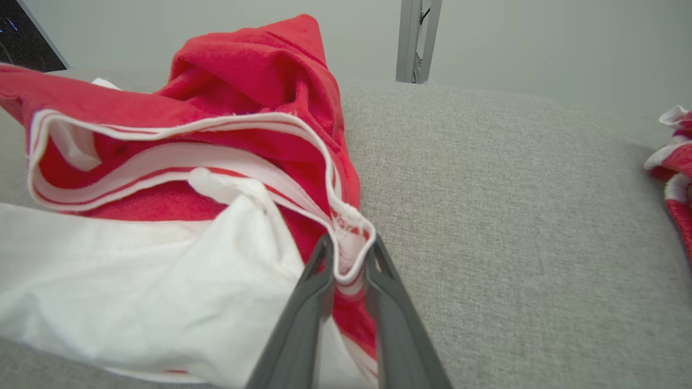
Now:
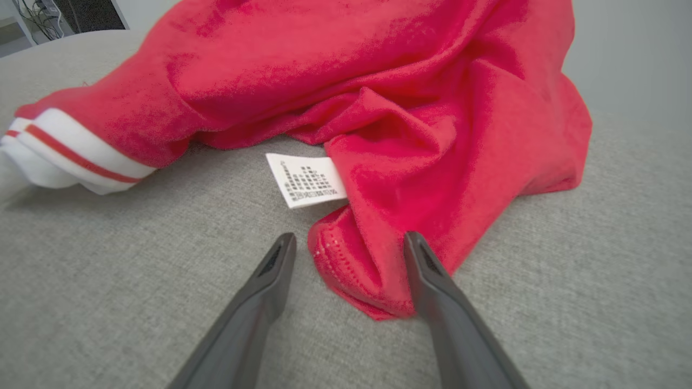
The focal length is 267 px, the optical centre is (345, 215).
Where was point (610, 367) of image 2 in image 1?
[411, 256]
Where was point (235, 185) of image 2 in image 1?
hidden
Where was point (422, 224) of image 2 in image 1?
hidden
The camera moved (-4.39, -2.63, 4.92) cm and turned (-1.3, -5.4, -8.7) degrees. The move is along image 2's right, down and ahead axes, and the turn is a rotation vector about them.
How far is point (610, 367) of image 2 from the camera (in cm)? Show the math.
Same point in image 1: (411, 256)
Lens distortion: too large to triangulate
Estimated depth ≈ 8.2 cm
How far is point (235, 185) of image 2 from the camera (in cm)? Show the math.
Same point in image 1: hidden, so can't triangulate
Estimated depth ≈ 13.8 cm
